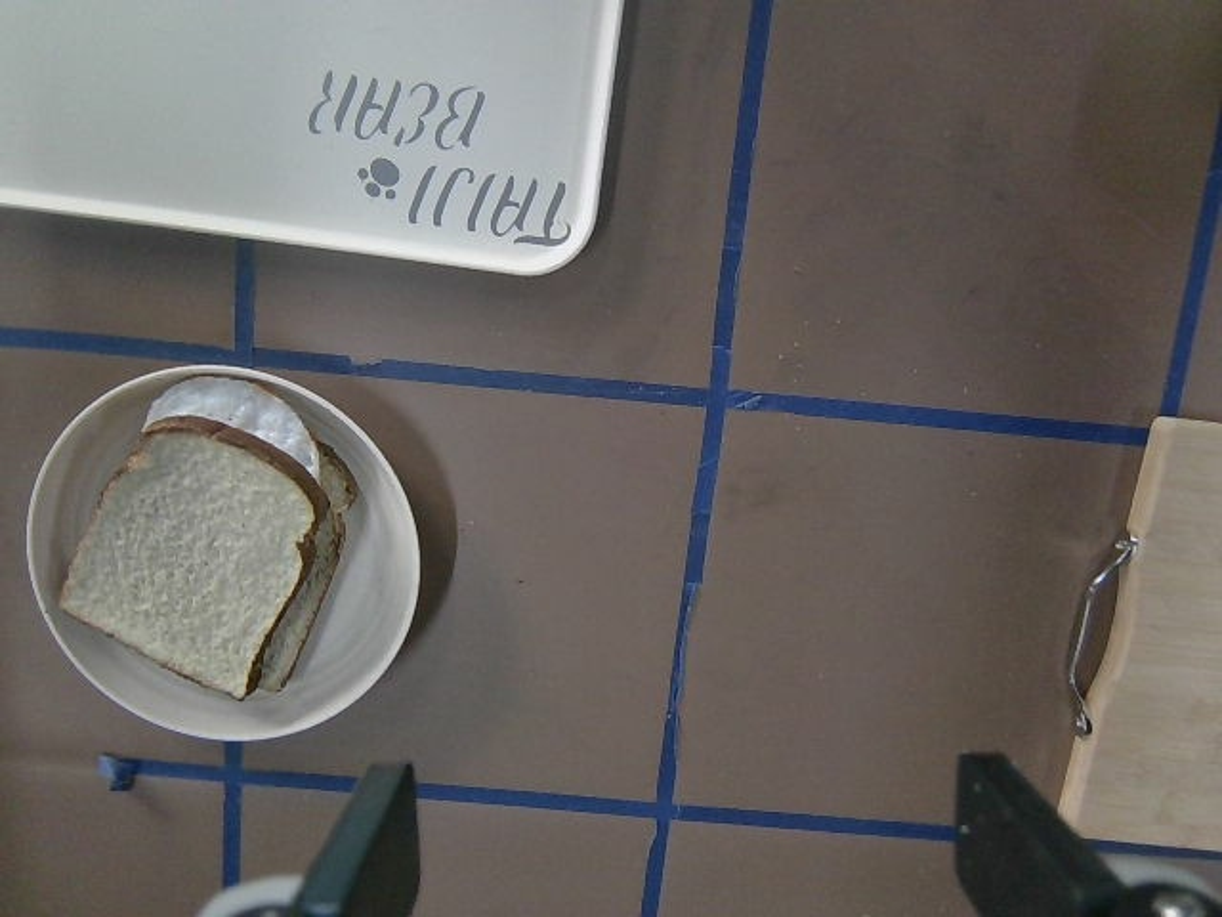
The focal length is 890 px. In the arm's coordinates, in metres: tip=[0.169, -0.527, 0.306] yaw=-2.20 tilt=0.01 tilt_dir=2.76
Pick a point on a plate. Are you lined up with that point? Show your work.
Plate: pixel (382, 572)
Going straight down, the gripper lands at: (637, 495)
Offset right in the image ≈ -0.135 m
Offset up in the image ≈ -0.036 m
Image right, in the arm's axes = (cos(yaw), sin(yaw)) = (cos(-2.20), sin(-2.20)) = (-0.589, -0.808)
Image up, in the arm's axes = (-sin(yaw), cos(yaw)) = (0.808, -0.589)
Move = offset right * image right + offset up * image up = -0.135 * (-0.589, -0.808) + (-0.036) * (0.808, -0.589) = (0.050, 0.130) m
New position = tip + move = (0.169, -0.527) + (0.050, 0.130) = (0.219, -0.397) m
Length of the move = sqrt(0.050^2 + 0.130^2) = 0.139 m
Lined up (within 0.02 m)? 0.139 >= 0.02, so no
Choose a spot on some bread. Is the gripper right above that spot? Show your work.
Bread: pixel (191, 543)
Going straight down, the gripper lands at: (637, 495)
Offset right in the image ≈ -0.217 m
Offset up in the image ≈ -0.011 m
Image right, in the arm's axes = (cos(yaw), sin(yaw)) = (cos(-2.20), sin(-2.20)) = (-0.589, -0.808)
Image up, in the arm's axes = (-sin(yaw), cos(yaw)) = (0.808, -0.589)
Move = offset right * image right + offset up * image up = -0.217 * (-0.589, -0.808) + (-0.011) * (0.808, -0.589) = (0.119, 0.182) m
New position = tip + move = (0.169, -0.527) + (0.119, 0.182) = (0.288, -0.345) m
Length of the move = sqrt(0.119^2 + 0.182^2) = 0.217 m
Lined up (within 0.02 m)? 0.217 >= 0.02, so no
